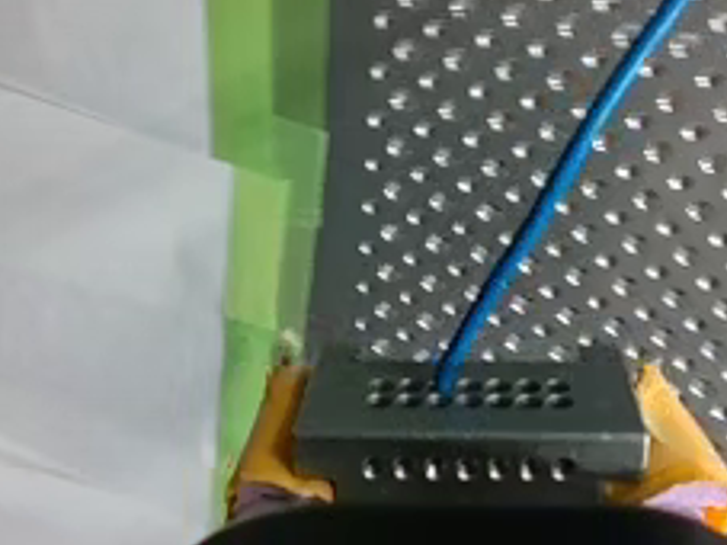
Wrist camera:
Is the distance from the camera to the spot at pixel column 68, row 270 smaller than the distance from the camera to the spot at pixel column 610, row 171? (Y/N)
N.
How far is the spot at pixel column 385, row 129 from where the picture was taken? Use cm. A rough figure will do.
38 cm.
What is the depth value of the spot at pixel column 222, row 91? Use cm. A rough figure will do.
40 cm.
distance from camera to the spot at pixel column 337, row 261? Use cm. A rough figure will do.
42 cm.
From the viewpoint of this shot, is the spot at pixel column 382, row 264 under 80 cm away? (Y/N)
Y.
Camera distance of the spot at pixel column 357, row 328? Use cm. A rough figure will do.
44 cm.
